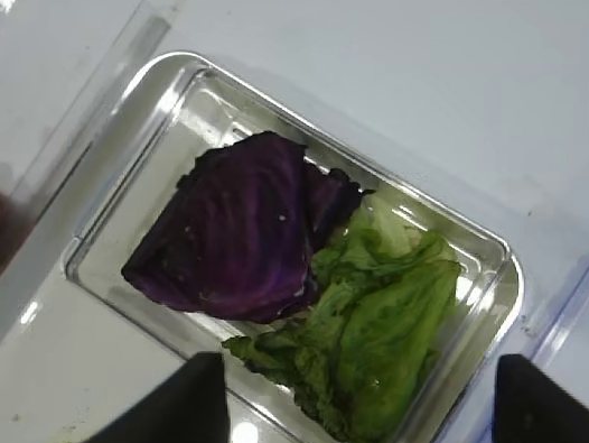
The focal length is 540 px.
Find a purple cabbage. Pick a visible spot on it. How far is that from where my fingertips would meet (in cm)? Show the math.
Where the fingertips would meet: at (360, 395), depth ≈ 11.9 cm
Purple cabbage: at (227, 250), depth ≈ 28.4 cm
Forward = object depth - fingertip depth = 28.4 - 11.9 = 16.5 cm
Right of the fingertips ≈ -6.9 cm
Down from the fingertips ≈ -3.0 cm
Distance = sqrt(forward^2 + right^2 + down^2) = sqrt(16.5^2 + (-6.9)^2 + (-3.0)^2) = 18.1 cm
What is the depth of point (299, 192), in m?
0.291
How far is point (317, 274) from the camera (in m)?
0.285
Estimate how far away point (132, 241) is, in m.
0.337
